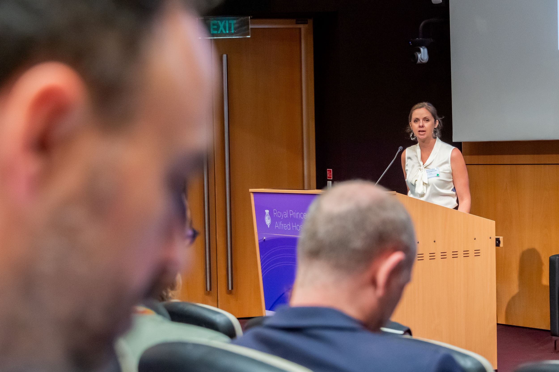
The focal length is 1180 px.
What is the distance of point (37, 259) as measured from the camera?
0.33 m

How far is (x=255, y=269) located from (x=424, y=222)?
3910 millimetres

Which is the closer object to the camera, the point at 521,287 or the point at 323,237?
the point at 323,237

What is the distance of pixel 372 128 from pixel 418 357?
7.60 m

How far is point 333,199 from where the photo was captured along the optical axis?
2289mm

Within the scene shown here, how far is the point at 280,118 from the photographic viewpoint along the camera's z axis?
1005 cm

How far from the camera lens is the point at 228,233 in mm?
9773

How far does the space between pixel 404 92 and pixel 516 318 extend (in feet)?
6.45

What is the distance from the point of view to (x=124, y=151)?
0.34 m

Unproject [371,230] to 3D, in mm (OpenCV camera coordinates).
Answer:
(171, 83, 2207)

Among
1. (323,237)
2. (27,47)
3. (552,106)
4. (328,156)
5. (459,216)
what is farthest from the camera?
(328,156)

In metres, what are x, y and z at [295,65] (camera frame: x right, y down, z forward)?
(0.14, -1.03, 10.07)

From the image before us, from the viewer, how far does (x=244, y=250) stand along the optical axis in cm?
992

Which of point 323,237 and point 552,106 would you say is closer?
point 323,237

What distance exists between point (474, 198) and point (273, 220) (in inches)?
124

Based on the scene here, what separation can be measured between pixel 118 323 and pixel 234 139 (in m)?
9.54

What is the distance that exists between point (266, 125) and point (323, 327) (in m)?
8.13

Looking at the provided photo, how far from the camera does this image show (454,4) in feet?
29.2

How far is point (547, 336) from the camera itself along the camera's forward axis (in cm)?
845

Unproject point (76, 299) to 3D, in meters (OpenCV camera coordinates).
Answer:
(-0.06, 0.03, 0.34)

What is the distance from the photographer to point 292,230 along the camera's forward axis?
6301 mm

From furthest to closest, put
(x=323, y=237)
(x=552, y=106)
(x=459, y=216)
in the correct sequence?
1. (x=552, y=106)
2. (x=459, y=216)
3. (x=323, y=237)

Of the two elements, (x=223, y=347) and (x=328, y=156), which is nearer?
(x=223, y=347)
